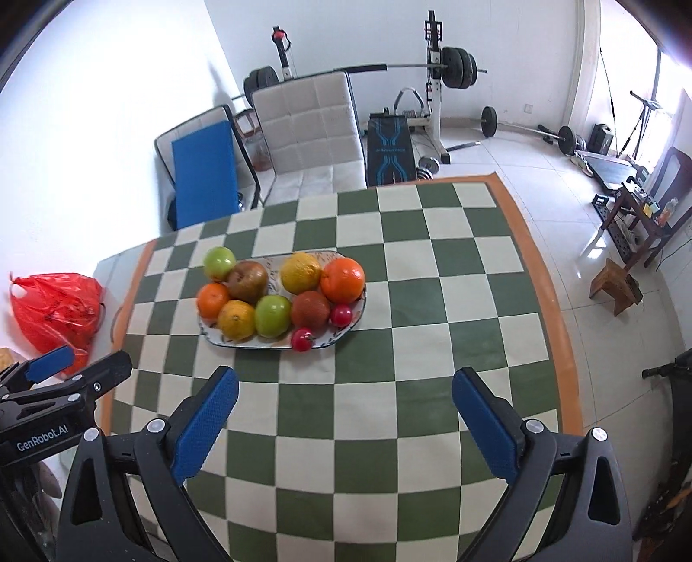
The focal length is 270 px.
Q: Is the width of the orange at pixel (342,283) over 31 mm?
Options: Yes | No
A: Yes
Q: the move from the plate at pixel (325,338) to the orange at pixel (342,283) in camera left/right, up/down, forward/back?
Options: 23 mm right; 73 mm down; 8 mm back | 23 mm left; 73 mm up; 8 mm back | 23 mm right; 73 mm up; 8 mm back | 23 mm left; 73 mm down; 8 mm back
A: 23 mm right; 73 mm up; 8 mm back
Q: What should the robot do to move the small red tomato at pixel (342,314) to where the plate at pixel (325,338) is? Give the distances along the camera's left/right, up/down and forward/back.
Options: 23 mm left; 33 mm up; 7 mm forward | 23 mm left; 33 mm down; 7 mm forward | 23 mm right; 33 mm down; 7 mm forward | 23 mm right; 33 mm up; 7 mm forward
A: 23 mm left; 33 mm down; 7 mm forward
